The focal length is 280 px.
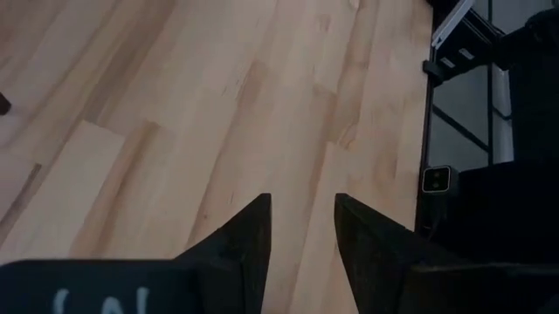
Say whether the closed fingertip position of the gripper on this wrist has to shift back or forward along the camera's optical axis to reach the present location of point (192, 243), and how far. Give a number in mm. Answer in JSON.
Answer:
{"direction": "forward", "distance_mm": 183}

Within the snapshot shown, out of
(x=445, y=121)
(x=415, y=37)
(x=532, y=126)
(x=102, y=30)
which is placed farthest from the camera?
(x=532, y=126)

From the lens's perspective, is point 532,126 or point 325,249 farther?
point 532,126

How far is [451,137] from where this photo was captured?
6.911 feet

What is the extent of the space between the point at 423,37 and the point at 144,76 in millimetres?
553

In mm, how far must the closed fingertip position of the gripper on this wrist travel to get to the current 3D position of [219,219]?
221

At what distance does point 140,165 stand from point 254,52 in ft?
0.674

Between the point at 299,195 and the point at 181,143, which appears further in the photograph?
the point at 299,195

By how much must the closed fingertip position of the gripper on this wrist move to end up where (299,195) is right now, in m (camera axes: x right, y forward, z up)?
(0.013, 0.256, -0.027)

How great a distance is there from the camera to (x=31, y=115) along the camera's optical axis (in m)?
0.250

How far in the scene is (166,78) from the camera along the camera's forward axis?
31.4 cm

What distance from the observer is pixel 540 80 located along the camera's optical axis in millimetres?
2449

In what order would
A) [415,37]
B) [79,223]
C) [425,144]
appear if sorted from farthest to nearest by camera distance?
[415,37]
[425,144]
[79,223]

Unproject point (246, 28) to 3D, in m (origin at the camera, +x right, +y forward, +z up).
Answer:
(-0.047, 0.379, 0.177)

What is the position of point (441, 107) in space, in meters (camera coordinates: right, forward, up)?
(1.210, 2.121, 0.395)

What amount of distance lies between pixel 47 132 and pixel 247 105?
203 mm

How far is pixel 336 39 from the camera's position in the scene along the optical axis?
458 mm

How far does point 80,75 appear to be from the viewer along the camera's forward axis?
0.901 ft

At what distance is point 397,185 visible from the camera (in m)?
0.458

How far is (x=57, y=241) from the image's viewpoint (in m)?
0.241

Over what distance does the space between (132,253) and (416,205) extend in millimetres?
419

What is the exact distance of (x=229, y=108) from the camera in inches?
13.50

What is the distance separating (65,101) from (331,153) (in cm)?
31.3

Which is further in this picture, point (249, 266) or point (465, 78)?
point (465, 78)

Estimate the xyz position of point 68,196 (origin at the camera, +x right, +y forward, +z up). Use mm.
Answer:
(-191, 251, -33)

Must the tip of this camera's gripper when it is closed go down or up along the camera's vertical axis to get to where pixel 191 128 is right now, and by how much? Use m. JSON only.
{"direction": "up", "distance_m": 0.054}

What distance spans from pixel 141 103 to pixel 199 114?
60 millimetres
